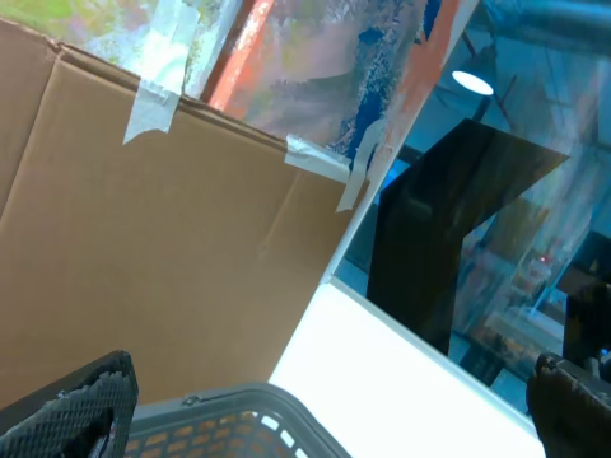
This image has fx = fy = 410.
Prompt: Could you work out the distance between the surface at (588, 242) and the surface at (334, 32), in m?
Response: 0.528 metres.

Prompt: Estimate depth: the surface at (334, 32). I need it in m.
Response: 0.611 metres.

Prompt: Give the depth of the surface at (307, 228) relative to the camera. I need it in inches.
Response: 30.8 inches.

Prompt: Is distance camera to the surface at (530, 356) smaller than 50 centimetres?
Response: No.

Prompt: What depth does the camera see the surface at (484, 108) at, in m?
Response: 0.780 metres.

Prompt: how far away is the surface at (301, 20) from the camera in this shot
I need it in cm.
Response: 56.5 centimetres.

